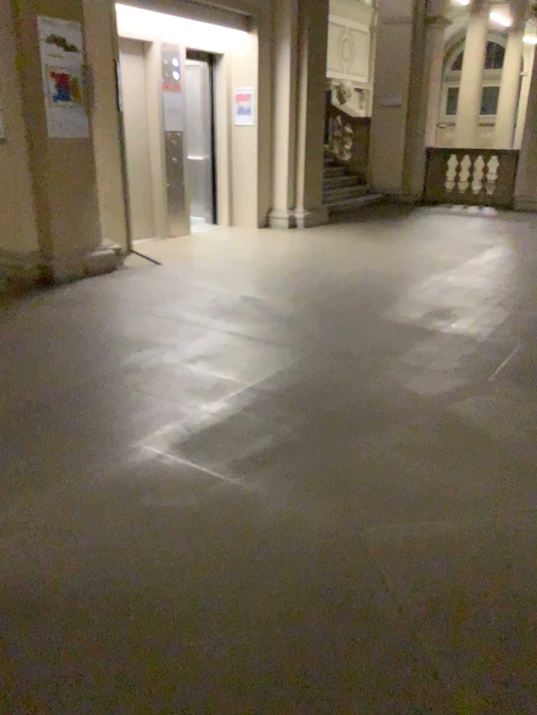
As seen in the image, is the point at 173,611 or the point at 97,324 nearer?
the point at 173,611

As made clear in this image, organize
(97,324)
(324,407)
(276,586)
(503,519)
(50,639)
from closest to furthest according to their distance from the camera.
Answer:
(50,639), (276,586), (503,519), (324,407), (97,324)

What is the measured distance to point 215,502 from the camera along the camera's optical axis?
7.06 ft

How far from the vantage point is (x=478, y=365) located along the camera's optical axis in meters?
3.44

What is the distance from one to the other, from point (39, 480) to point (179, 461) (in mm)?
531

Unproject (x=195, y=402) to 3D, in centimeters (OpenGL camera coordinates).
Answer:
(-35, -26, -295)

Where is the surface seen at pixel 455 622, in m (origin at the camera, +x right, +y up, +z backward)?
(0.51, -0.75, -1.64)

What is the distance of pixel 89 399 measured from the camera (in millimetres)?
2953

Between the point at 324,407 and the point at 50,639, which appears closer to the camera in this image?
the point at 50,639

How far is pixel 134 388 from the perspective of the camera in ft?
10.1

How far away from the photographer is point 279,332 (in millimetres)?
3969

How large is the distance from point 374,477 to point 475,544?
47cm

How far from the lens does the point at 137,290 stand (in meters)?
4.98

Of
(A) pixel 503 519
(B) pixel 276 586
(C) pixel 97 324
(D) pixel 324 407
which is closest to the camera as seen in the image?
(B) pixel 276 586

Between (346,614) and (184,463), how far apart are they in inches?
38.1

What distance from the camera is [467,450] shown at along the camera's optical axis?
2535 mm

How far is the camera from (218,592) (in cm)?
173

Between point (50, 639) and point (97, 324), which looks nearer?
point (50, 639)

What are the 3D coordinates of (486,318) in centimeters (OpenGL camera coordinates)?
(157, 22, -431)

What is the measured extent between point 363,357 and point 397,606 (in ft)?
6.48

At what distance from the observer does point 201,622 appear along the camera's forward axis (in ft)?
5.33

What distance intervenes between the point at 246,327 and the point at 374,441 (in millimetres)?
1702

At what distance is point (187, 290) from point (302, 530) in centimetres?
325
